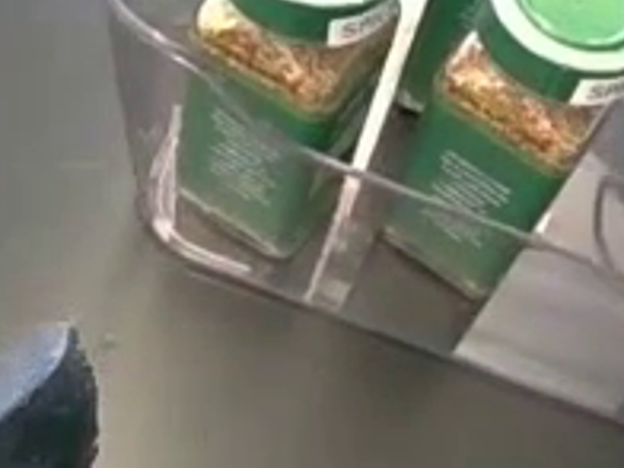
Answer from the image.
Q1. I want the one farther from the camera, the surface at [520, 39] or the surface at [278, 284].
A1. surface at [278, 284]

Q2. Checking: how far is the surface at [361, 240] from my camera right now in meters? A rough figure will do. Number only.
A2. 0.29

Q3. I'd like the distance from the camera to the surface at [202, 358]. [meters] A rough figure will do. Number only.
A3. 0.30

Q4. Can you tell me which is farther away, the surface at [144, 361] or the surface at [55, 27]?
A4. surface at [55, 27]

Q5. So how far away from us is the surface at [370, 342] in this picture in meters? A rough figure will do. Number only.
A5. 0.31

